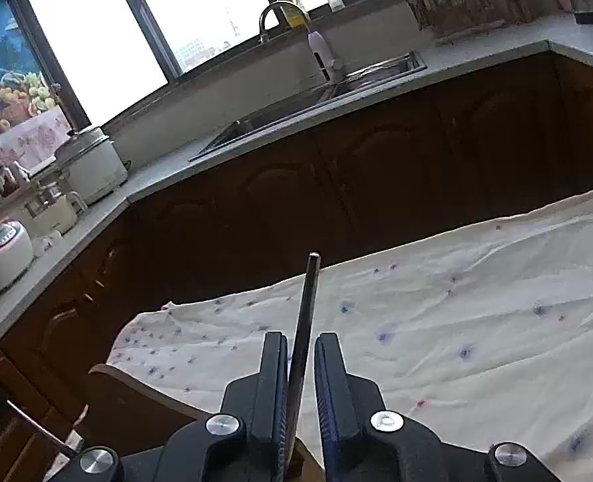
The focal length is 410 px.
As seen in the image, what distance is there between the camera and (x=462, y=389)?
0.27m

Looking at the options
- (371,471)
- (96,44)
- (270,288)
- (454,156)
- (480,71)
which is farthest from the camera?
(96,44)

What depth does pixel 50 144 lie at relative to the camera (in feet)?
6.02

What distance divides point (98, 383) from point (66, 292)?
3.556ft

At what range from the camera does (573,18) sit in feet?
2.98

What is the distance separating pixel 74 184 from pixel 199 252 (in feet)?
2.19

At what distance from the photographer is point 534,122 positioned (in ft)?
3.15

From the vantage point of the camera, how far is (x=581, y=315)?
0.854 feet

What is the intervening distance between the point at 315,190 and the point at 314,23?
748 mm

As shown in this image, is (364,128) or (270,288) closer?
(270,288)

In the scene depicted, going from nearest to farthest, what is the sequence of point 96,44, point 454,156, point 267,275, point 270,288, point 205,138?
point 270,288 → point 454,156 → point 267,275 → point 205,138 → point 96,44

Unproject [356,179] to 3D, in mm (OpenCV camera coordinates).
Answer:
(175, -179, 1176)

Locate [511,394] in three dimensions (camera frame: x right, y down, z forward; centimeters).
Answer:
(15.1, 10.8, 24.5)

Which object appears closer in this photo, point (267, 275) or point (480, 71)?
point (480, 71)

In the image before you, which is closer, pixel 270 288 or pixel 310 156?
pixel 270 288

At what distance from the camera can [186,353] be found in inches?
18.09

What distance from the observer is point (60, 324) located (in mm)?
1008

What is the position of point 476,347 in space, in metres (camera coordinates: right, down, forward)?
(0.143, 0.084, 0.295)

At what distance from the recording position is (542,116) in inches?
37.20

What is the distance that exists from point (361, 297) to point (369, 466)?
338mm

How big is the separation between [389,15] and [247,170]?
2.757ft

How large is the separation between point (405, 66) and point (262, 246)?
75.8 centimetres

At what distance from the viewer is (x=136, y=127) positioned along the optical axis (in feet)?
6.29
